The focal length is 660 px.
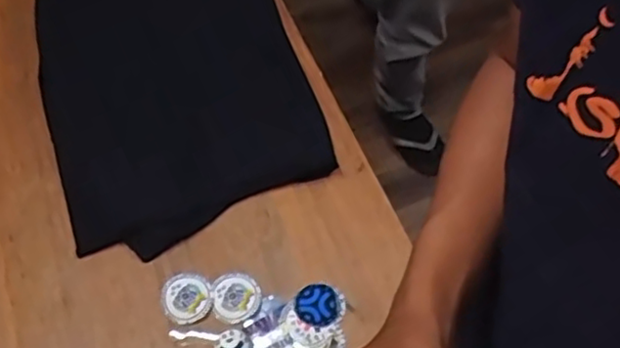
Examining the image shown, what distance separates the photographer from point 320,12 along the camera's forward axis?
1988 millimetres

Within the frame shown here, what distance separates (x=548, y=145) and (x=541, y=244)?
0.066 meters

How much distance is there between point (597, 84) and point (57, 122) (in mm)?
781

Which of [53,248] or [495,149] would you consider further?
[53,248]

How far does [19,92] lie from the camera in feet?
3.094

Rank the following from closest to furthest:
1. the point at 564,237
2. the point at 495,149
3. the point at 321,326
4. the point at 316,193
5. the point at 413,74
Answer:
the point at 564,237
the point at 495,149
the point at 321,326
the point at 316,193
the point at 413,74

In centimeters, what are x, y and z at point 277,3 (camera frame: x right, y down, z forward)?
(-5.1, -26.4, 101.4)

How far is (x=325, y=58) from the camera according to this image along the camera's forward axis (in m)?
1.893

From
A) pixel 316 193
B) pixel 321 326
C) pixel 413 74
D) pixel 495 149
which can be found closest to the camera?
pixel 495 149

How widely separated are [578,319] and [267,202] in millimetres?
489

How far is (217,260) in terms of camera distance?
0.801 meters

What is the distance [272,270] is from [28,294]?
0.966ft

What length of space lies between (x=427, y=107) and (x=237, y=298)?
3.844 ft

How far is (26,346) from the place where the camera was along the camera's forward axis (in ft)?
2.507

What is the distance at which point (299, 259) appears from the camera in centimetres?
79.9

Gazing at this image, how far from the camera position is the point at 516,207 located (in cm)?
42.5

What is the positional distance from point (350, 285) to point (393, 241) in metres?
0.077

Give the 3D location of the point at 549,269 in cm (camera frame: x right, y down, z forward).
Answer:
(14.9, 5.9, 40.9)

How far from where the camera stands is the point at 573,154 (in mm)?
363

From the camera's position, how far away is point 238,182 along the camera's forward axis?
997 mm

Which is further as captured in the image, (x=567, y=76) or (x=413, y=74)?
(x=413, y=74)

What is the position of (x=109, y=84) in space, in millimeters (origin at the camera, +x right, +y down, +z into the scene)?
(-295, -131, 964)

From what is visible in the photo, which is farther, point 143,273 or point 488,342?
point 143,273
